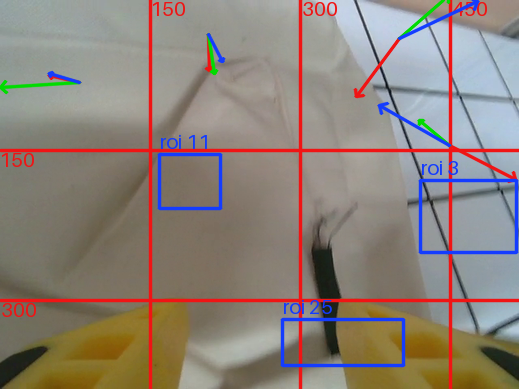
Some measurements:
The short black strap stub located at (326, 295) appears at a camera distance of 15.6 cm.
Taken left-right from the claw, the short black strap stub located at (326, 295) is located 3.2 cm right.
